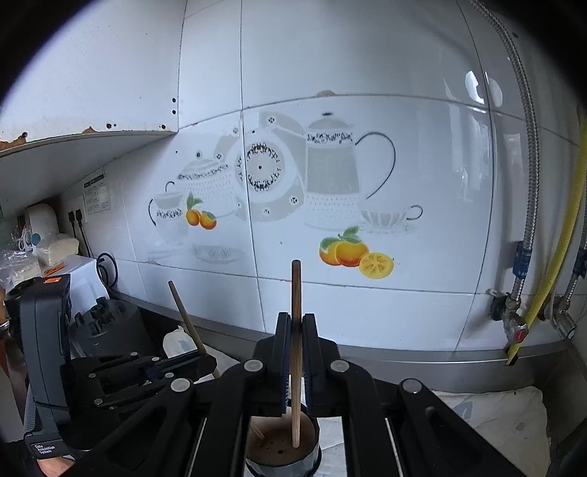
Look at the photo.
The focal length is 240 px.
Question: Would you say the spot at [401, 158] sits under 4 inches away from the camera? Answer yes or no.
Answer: no

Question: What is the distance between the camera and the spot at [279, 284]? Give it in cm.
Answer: 35 centimeters

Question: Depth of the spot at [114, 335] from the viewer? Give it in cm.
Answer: 32 centimeters

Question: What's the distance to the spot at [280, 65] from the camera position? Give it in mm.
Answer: 254 millimeters

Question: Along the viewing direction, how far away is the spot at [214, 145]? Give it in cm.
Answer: 32 centimeters

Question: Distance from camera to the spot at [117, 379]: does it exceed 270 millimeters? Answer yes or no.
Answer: no

